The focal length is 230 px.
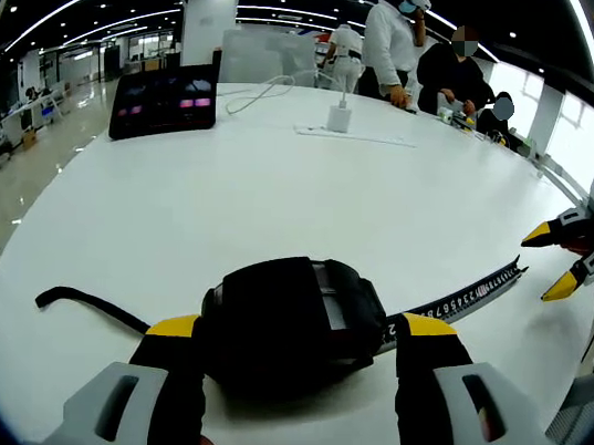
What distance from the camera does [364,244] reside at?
22.0 centimetres

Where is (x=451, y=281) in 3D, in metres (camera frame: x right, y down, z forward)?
(0.153, 0.062, 0.191)

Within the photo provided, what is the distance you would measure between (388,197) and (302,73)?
0.926m

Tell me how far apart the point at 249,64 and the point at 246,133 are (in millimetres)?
703

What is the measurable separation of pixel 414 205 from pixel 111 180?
0.418 meters

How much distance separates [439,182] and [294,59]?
0.914 metres

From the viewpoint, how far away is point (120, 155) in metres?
0.294

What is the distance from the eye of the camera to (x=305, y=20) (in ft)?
13.562

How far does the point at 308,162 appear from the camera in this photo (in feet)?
1.100

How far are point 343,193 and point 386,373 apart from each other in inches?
8.29

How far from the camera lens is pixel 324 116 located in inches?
21.70

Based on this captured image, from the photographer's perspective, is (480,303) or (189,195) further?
(189,195)

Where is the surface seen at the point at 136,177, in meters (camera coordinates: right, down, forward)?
(-0.216, -0.056, 0.255)

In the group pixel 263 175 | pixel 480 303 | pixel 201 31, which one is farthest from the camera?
pixel 201 31

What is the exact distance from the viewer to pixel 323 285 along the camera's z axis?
0.083 m

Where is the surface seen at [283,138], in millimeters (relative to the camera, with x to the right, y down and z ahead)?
(-24, -146, 393)

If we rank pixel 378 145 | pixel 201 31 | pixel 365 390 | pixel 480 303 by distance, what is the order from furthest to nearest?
1. pixel 201 31
2. pixel 378 145
3. pixel 480 303
4. pixel 365 390

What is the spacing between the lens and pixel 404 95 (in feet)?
2.803

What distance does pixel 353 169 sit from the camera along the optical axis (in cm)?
33.9

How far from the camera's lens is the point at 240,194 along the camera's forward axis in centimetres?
25.6

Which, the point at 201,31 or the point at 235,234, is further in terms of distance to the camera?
the point at 201,31

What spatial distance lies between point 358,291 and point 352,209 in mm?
182

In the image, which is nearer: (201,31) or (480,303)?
(480,303)
